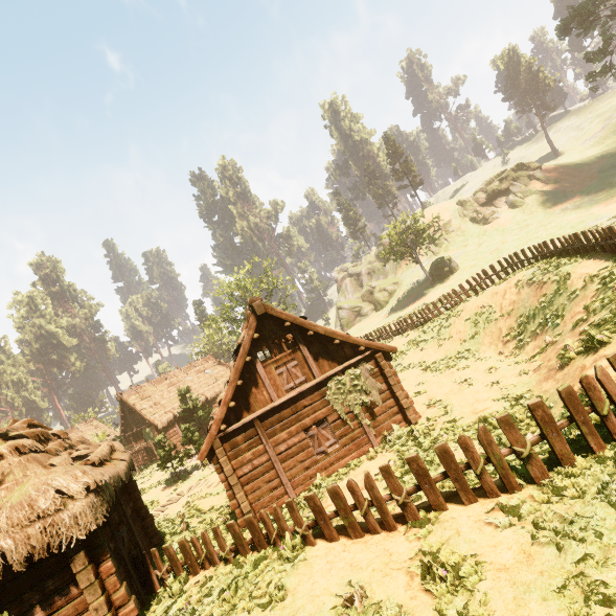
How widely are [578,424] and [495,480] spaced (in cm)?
206

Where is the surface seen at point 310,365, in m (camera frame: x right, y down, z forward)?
(0.08, 2.51, 14.61)

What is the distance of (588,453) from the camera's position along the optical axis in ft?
20.9

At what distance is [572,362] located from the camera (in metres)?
11.2

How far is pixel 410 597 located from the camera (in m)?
5.19

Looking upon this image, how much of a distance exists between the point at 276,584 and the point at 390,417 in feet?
29.9

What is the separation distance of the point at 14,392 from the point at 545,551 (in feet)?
308

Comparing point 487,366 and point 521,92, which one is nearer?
point 487,366

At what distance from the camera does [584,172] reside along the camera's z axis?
4732cm

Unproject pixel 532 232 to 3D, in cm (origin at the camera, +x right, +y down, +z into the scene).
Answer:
(2584, -866, 3925)

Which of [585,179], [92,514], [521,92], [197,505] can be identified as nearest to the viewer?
[92,514]

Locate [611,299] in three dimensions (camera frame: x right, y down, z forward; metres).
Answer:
(10.50, -0.29, 11.90)

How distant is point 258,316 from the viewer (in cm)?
1389

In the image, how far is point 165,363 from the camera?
7571 cm

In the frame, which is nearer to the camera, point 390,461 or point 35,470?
point 35,470

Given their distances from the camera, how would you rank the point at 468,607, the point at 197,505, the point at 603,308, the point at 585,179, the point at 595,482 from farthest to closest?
the point at 585,179 > the point at 197,505 > the point at 603,308 > the point at 595,482 > the point at 468,607

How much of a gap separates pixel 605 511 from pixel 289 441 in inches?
408

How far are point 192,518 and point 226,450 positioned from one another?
5.00 m

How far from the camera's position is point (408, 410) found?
14592mm

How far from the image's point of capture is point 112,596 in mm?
7676

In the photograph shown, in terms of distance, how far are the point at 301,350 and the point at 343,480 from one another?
5329mm

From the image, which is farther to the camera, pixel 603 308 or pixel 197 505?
pixel 197 505

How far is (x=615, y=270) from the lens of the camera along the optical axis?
1326cm
